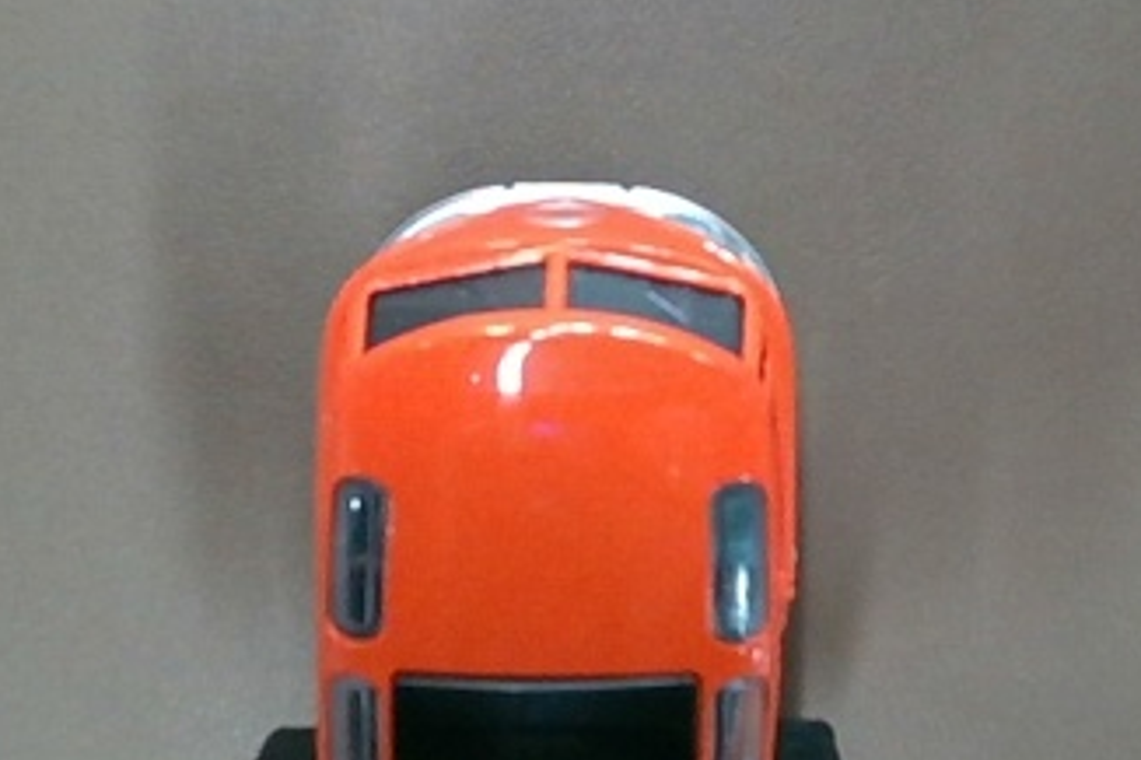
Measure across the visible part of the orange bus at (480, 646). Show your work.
True size ≈ 4.0 cm
Edge pixels: (320, 646), (778, 646)
Size in pixels = 778 − 320 = 458 px
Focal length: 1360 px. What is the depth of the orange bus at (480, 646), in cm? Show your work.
Distance from the camera = focal length × true size / size in pixels = 1360 × 4.0 / 458 = 11.9 cm
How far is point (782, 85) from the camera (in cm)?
17.1
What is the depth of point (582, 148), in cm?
17.1
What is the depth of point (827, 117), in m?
0.171
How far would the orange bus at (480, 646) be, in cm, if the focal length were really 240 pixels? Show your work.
Distance from the camera = focal length × true size / size in pixels = 240 × 4.0 / 458 = 2.1 cm
